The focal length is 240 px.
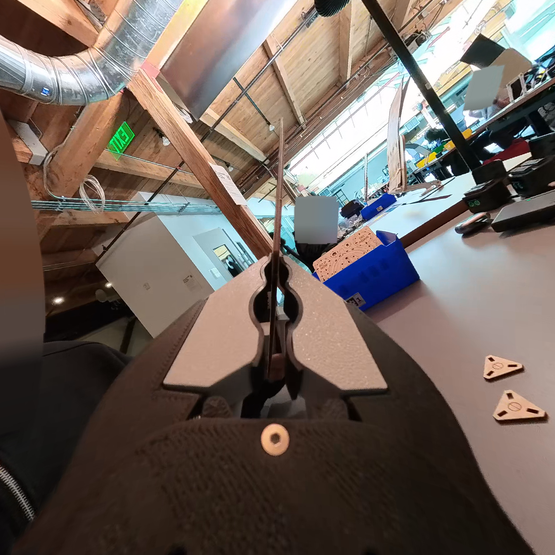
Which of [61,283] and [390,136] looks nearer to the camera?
[390,136]

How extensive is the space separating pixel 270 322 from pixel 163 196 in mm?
5389

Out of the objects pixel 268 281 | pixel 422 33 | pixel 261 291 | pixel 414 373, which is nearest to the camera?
pixel 414 373

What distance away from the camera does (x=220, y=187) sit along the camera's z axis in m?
2.009

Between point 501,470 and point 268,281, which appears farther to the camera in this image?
point 501,470

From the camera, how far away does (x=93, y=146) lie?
224.5 centimetres

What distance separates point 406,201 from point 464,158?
13.99 inches

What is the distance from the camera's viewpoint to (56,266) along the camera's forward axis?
396.7 cm

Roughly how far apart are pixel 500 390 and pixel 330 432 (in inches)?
9.27

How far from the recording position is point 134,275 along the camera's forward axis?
14.904 ft

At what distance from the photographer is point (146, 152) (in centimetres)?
353.1

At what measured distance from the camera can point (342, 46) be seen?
4.289 metres

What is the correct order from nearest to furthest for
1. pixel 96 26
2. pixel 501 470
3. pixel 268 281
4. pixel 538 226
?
1. pixel 268 281
2. pixel 501 470
3. pixel 538 226
4. pixel 96 26

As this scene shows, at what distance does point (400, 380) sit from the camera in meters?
0.066

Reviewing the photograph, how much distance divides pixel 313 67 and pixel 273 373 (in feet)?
18.916

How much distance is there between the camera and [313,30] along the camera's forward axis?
11.847 feet

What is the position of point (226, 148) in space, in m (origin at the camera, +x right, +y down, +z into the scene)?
(-1.051, -2.632, 4.836)

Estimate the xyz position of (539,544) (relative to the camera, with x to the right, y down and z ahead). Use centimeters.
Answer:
(13.4, 13.7, 12.1)

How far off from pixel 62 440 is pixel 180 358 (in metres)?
0.333

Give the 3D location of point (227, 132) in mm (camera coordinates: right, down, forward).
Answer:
(-852, -2453, 3990)

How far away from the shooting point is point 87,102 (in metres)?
1.685

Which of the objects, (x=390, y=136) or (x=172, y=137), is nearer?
(x=390, y=136)

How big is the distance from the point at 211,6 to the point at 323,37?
9.729 ft
